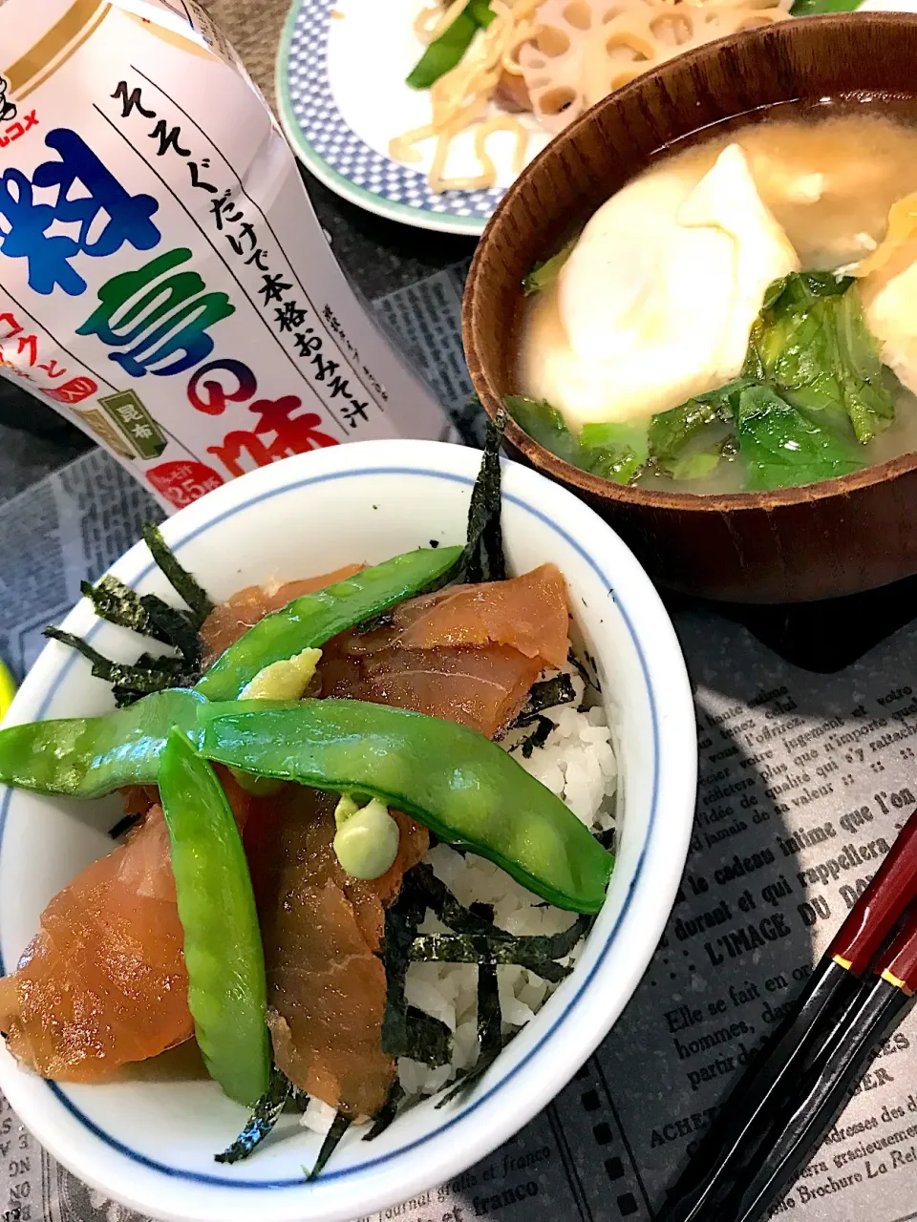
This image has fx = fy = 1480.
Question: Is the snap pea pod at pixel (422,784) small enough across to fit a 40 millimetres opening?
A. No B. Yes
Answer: B

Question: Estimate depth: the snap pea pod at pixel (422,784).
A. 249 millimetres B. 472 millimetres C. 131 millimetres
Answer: A

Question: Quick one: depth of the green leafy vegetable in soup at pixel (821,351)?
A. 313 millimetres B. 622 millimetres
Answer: A

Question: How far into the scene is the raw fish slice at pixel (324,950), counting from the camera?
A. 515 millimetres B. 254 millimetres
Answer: B

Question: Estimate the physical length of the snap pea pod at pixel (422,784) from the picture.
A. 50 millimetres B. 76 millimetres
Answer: B

